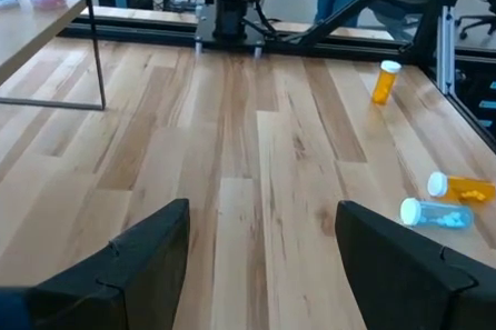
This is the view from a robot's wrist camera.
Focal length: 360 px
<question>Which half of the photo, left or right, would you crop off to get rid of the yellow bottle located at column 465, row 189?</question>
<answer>Right.</answer>
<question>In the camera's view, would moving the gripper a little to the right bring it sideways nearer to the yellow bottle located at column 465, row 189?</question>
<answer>Yes.</answer>
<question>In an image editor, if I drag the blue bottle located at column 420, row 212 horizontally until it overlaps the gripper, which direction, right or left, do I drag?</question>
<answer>Left.</answer>
